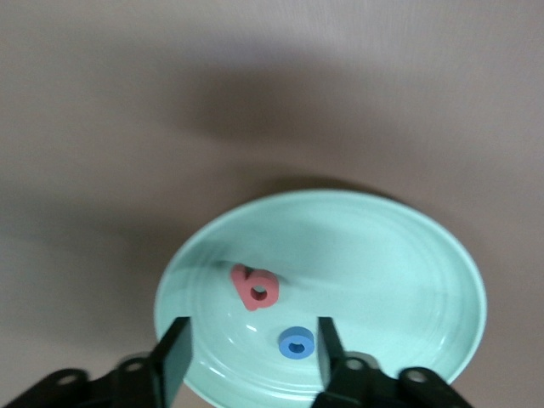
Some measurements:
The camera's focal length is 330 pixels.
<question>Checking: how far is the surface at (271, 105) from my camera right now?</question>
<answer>6.4 in.</answer>
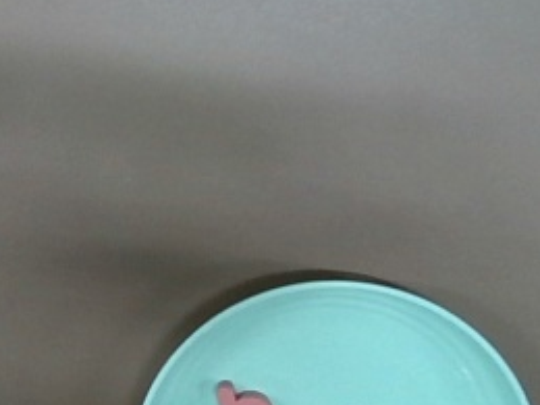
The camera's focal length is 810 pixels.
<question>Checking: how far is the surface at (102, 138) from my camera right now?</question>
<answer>15.3 in.</answer>
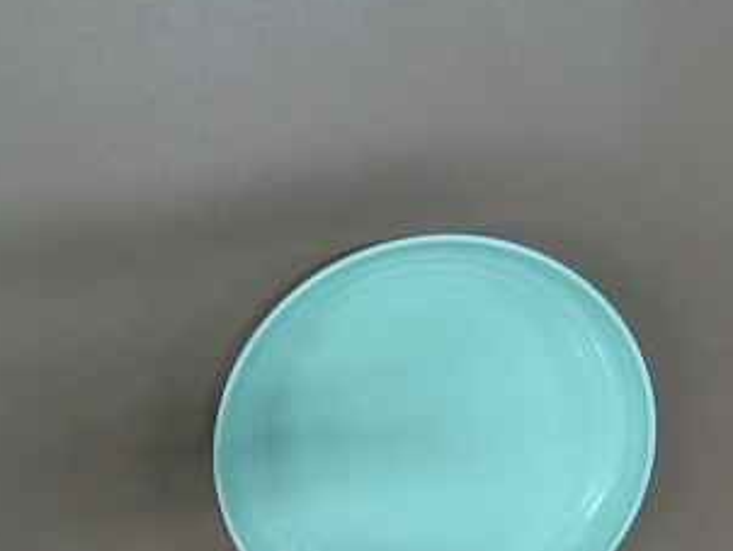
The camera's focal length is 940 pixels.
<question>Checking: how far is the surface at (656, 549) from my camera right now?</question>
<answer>18.2 in.</answer>
